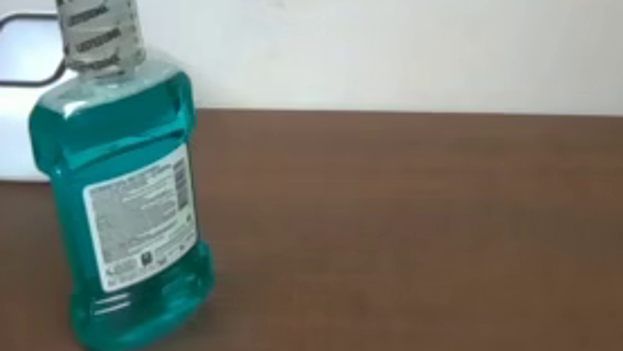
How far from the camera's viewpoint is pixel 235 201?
1.643ft

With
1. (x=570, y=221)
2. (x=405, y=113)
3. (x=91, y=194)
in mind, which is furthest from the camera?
(x=405, y=113)

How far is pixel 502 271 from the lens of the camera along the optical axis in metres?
0.421

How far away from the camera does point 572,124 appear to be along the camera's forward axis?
23.75 inches

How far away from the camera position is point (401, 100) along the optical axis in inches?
24.71

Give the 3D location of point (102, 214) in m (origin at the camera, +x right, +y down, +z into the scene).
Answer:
(-0.093, 0.018, 0.330)

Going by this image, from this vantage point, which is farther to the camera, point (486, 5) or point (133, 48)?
point (486, 5)

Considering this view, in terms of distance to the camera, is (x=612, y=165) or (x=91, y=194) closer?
(x=91, y=194)

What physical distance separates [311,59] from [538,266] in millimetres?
280

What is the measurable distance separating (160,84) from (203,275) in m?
0.112

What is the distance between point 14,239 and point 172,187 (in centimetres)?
17.3

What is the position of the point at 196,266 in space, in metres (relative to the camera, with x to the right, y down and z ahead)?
(-0.060, 0.048, 0.386)

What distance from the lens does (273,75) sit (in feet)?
2.058

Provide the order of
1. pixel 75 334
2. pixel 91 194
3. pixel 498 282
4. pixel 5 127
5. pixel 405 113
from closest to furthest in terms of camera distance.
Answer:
pixel 91 194 < pixel 75 334 < pixel 498 282 < pixel 5 127 < pixel 405 113

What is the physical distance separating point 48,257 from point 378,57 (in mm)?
308

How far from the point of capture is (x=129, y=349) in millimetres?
369

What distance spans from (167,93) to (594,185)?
12.61 inches

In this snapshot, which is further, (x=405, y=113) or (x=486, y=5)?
(x=405, y=113)

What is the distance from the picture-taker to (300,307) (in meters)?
0.397

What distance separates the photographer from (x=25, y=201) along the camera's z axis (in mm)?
508

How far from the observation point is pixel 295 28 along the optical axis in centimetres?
60.5

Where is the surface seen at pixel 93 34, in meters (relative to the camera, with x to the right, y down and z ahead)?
(-0.091, -0.059, 0.313)

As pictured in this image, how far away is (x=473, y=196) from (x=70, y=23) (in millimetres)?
294
